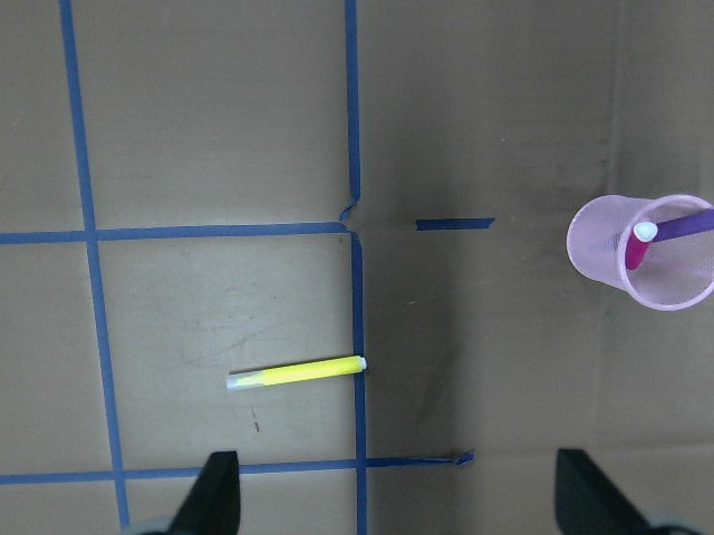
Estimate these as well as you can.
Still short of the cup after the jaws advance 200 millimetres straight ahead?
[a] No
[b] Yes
[b]

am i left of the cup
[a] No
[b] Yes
[b]

